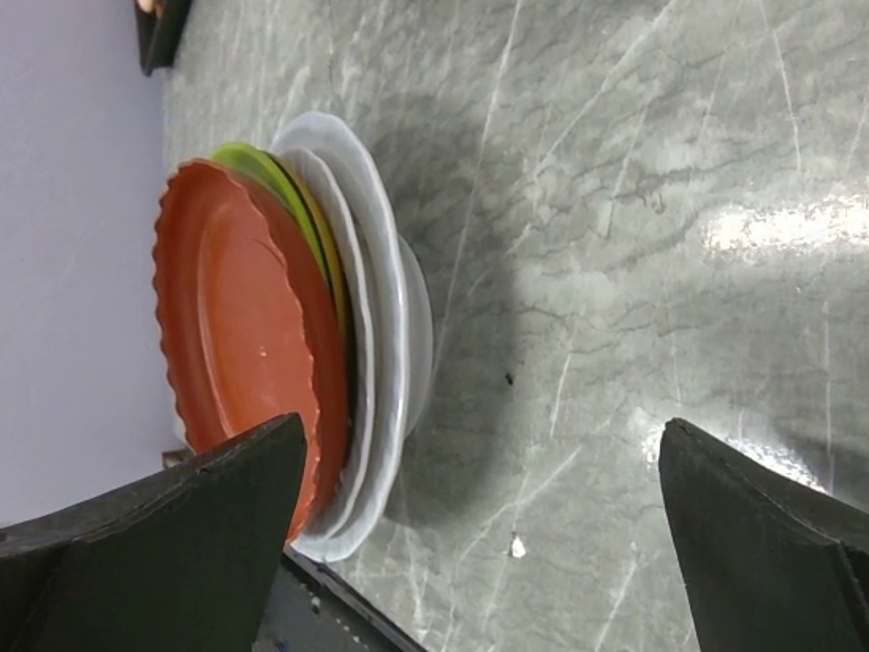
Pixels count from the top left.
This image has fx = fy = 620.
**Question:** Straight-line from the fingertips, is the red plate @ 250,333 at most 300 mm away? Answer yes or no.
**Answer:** Yes.

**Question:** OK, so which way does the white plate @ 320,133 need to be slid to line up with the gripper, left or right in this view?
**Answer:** Right.

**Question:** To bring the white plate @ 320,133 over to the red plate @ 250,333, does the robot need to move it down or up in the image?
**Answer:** Down.

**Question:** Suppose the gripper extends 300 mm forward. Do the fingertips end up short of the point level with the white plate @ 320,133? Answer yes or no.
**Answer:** No.

